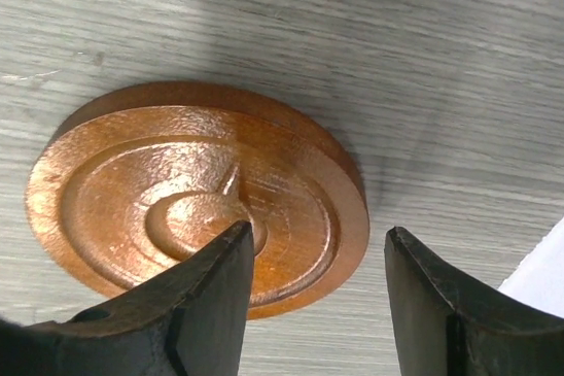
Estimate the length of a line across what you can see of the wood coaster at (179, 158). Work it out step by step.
Real span ~ 10.4 cm
Edges: (32, 170), (367, 222)
Span in pixels = sqrt((367 - 32)**2 + (222 - 170)**2) = 339 px
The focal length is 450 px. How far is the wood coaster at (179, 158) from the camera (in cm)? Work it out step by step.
Distance = focal length * real span / span in pixels = 450 * 10.4 / 339 = 13.8 cm
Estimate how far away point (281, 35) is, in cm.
11.2
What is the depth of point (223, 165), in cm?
13.0
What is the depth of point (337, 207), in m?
0.14
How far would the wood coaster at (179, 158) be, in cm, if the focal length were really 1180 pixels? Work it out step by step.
Distance = focal length * real span / span in pixels = 1180 * 10.4 / 339 = 36.2 cm
